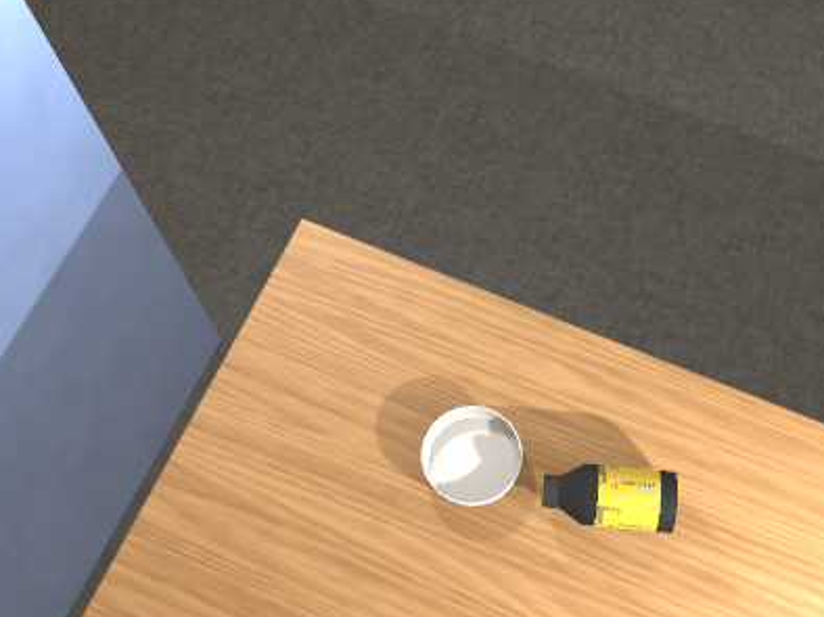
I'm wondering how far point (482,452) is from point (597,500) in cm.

12.4

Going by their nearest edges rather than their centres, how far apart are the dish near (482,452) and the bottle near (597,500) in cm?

2.3

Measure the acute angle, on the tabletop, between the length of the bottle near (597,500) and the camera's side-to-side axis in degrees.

7

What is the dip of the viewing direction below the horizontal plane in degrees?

67

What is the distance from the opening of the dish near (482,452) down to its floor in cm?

1.7

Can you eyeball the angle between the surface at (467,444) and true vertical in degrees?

90

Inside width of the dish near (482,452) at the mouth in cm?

9.0

